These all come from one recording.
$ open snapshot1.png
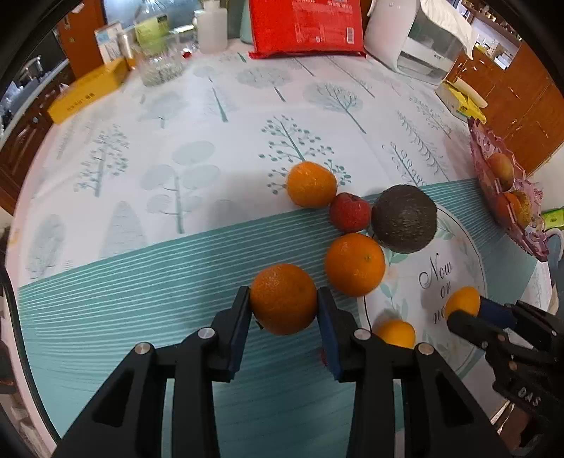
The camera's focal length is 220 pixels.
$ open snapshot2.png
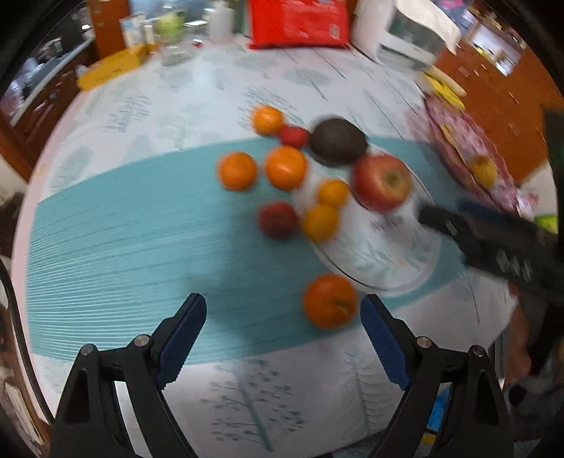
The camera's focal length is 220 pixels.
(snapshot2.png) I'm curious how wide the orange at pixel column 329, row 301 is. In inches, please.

Looks like 1.7 in.

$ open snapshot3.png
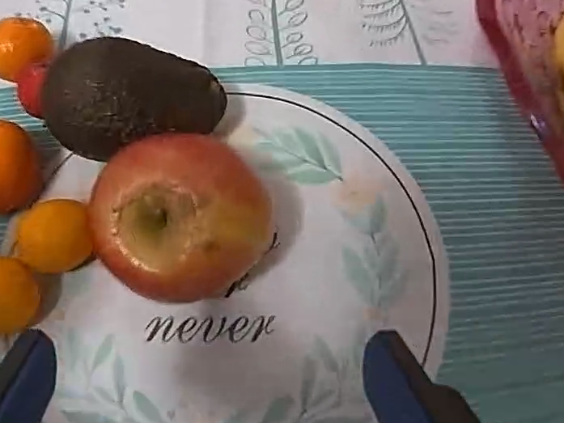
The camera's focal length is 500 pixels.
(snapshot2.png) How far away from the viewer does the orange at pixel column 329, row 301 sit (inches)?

6.1 in, roughly.

